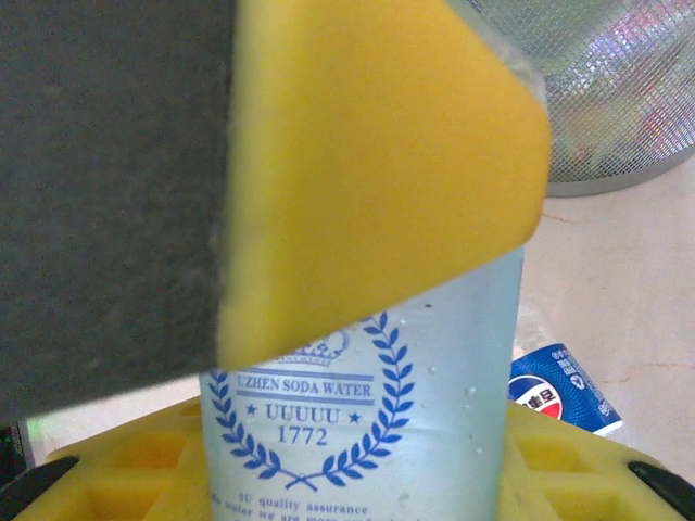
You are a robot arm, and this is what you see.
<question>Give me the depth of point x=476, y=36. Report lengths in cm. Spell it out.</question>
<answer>four centimetres</answer>
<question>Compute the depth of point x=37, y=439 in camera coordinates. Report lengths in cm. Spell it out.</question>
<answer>thirty-six centimetres</answer>
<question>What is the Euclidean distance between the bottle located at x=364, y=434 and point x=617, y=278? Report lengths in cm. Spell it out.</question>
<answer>twenty-seven centimetres</answer>
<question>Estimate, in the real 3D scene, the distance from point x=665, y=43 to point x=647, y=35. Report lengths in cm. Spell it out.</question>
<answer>one centimetre</answer>
